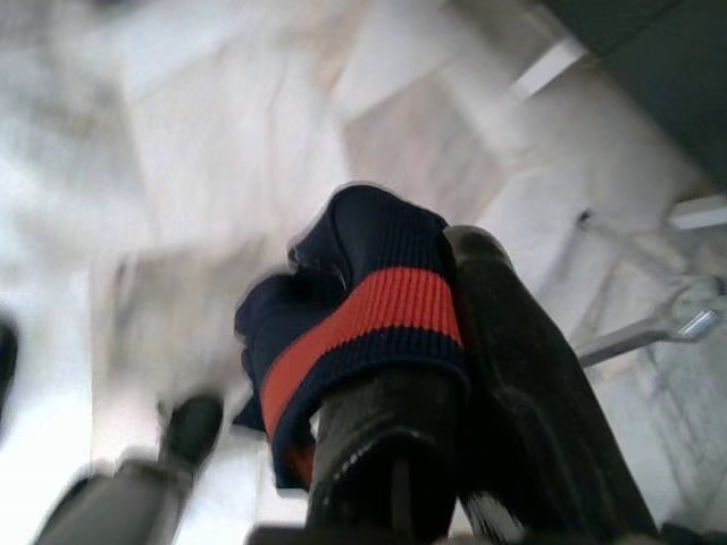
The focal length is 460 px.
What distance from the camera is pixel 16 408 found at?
0.62 metres

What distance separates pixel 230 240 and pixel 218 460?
0.32m

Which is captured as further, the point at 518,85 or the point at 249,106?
the point at 518,85

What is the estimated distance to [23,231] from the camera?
644 millimetres

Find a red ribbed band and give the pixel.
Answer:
[364,318]

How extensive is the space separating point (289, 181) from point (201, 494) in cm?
48.2

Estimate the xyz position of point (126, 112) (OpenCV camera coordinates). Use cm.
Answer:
(-36.1, -23.6, 69.4)

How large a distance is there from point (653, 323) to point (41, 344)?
79.5cm

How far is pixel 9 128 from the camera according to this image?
0.66 meters

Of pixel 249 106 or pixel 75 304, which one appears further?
pixel 249 106

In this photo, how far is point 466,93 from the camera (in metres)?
0.85

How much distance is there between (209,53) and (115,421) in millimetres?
575

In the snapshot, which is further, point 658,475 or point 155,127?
point 658,475

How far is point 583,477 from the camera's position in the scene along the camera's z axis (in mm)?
64

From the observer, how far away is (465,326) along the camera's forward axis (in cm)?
6.2

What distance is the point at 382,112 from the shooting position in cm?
80.3

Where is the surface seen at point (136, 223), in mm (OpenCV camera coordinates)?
(-336, -67, 677)

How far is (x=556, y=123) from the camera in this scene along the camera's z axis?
0.87 metres
